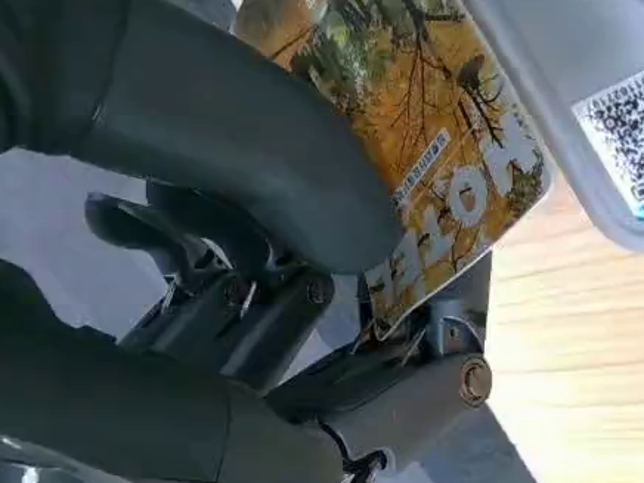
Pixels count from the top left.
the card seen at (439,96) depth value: 10.6 cm
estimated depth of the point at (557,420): 19.2 cm
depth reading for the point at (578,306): 15.9 cm
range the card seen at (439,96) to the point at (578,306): 8.2 cm
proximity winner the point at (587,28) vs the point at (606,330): the point at (587,28)
